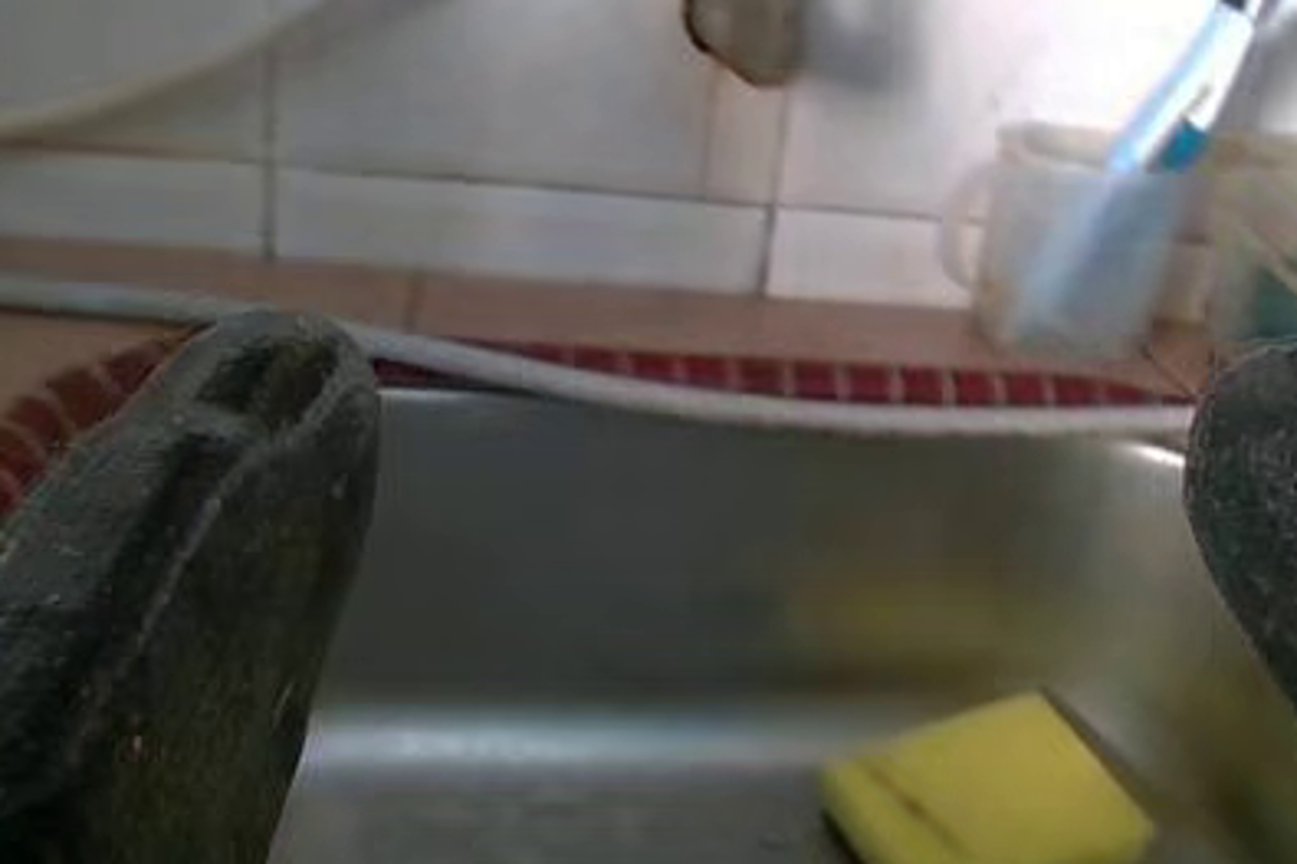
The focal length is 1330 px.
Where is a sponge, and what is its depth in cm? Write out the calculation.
Location: (989, 809)
Edge pixels: (854, 862), (1112, 772)
Span in the image = √((1112 − 854)² + (862 − 772)²) = 273 px
Real span ≈ 9.9 cm
Depth = focal length × real span ÷ span in the image = 1330 × 9.9 ÷ 273 = 48.2 cm
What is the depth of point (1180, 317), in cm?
49.4
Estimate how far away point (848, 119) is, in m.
0.51
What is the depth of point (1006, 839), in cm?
44.4
